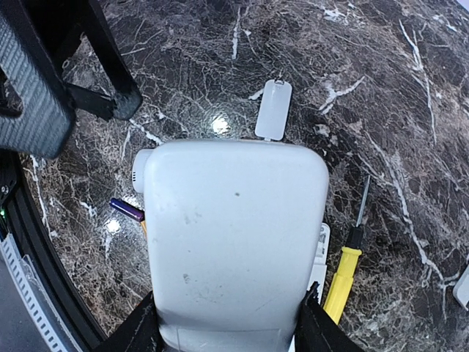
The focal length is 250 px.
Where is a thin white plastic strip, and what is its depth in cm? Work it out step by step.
Location: (272, 115)
Endpoints: (260, 107), (287, 113)
Apparent span = sqrt((287 - 260)^2 + (113 - 107)^2) = 28 px
True span: about 2.7 cm
Depth = focal length * true span / apparent span = 250 * 2.7 / 28 = 24.1 cm
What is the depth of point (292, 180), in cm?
6.6
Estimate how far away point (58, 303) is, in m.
0.25
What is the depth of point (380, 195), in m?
0.21
